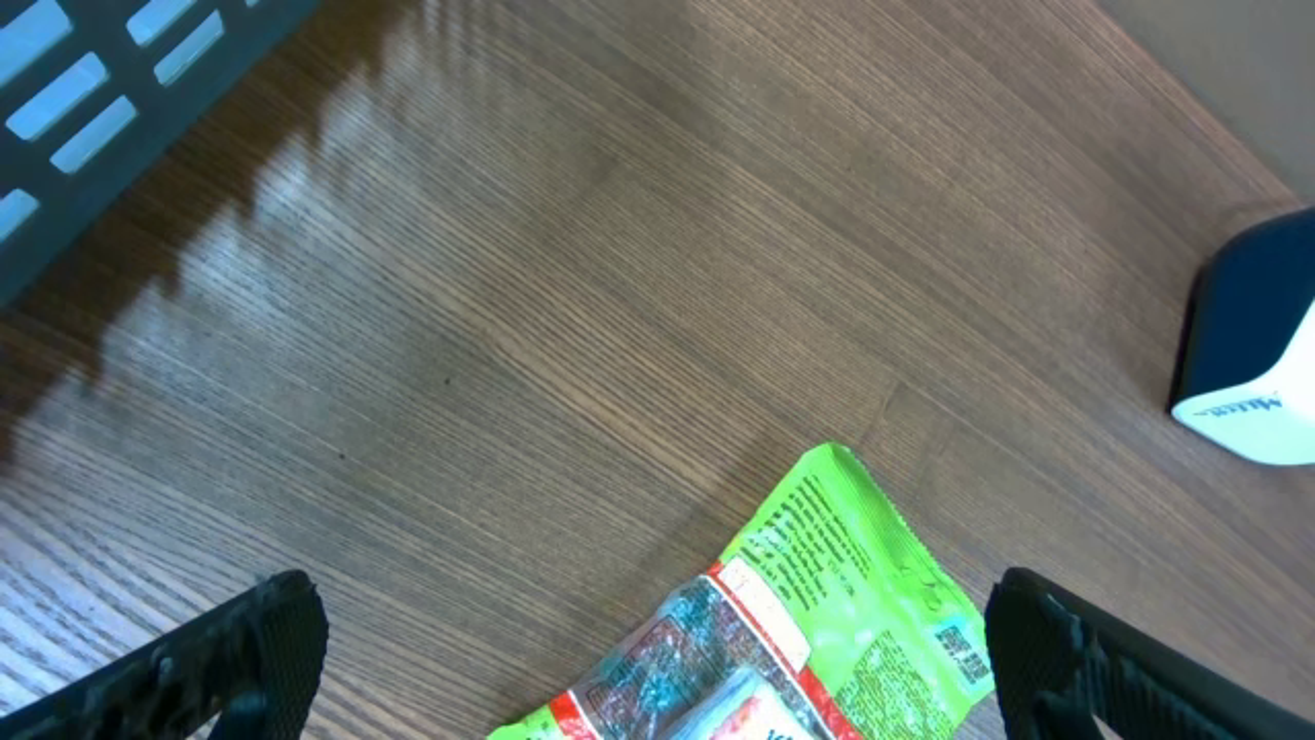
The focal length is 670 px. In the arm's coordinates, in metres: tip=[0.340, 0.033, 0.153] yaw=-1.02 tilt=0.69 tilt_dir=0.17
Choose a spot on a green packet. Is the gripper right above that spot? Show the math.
Green packet: at (829, 609)
Spot straight below the gripper: (525, 534)
Offset right in the image ≈ 0.117 m
Offset up in the image ≈ -0.028 m
Image right, in the arm's axes = (cos(yaw), sin(yaw)) = (cos(-1.02), sin(-1.02)) = (0.523, -0.852)
Image up, in the arm's axes = (-sin(yaw), cos(yaw)) = (0.852, 0.523)
Move = offset right · image right + offset up · image up = 0.117 · (0.523, -0.852) + (-0.028) · (0.852, 0.523) = (0.037, -0.114) m
Target = tip + move = (0.340, 0.033) + (0.037, -0.114) = (0.377, -0.081) m
Length of the move = √(0.037² + (-0.114)²) = 0.120 m
Lined up (within 0.02 m)? 0.120 ≥ 0.02, so no
